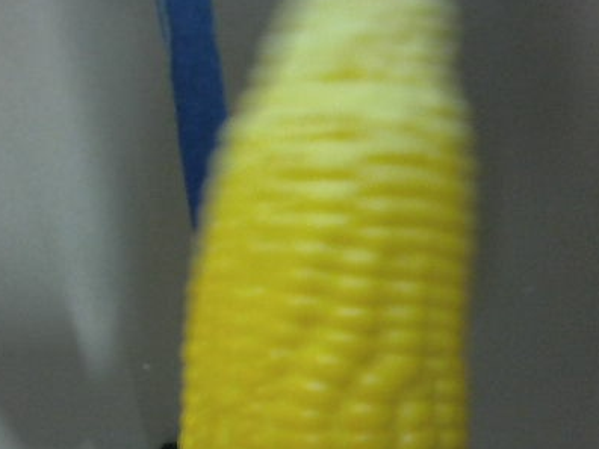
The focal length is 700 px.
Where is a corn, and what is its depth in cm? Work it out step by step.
Location: (322, 434)
Endpoints: (200, 237), (470, 244)
Size in pixels = √((470 - 200)² + (244 - 237)²) = 270 px
True size ≈ 4.7 cm
Distance = focal length × true size / size in pixels = 700 × 4.7 / 270 = 12.2 cm
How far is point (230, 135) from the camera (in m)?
0.139
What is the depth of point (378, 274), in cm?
11.3
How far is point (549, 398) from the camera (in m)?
0.151
